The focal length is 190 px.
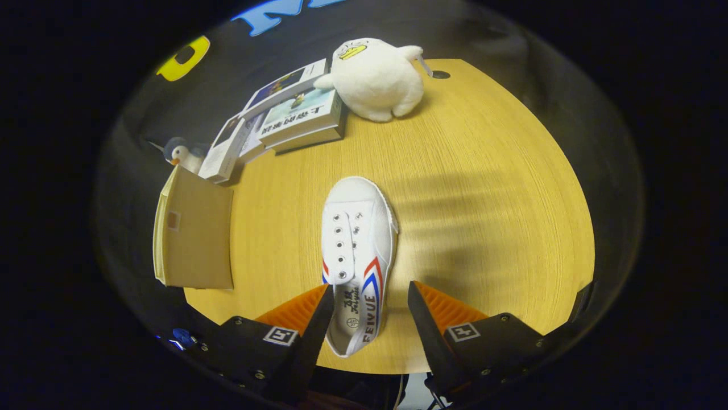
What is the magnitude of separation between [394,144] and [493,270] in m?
0.258

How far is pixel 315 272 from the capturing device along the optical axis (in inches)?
10.03

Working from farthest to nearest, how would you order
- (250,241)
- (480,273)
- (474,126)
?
1. (250,241)
2. (474,126)
3. (480,273)

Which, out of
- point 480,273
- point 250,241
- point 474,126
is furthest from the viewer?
point 250,241

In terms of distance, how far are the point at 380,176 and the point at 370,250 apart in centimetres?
13.4

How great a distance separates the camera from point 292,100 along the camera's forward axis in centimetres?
30.1

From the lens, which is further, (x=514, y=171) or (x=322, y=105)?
(x=322, y=105)

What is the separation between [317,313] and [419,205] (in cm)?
19.2

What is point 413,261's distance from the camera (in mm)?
222

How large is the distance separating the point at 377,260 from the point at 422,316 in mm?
94

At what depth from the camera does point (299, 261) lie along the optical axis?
0.268 meters

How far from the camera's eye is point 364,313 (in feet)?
0.556

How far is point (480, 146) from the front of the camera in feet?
0.782

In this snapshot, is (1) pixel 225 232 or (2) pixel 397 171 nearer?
(2) pixel 397 171

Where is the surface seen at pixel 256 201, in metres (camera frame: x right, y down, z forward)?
(-0.233, -0.025, 0.339)

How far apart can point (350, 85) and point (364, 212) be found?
0.709 feet

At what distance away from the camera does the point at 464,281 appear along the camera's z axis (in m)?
0.196

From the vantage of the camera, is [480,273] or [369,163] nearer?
[480,273]

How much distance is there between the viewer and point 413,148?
0.269 meters

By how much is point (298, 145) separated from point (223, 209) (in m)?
0.249

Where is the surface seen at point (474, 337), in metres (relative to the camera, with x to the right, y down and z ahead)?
(0.050, 0.068, 0.057)

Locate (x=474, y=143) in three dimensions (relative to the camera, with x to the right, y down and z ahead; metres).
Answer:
(0.167, -0.124, 0.242)

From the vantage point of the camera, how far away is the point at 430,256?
0.714ft
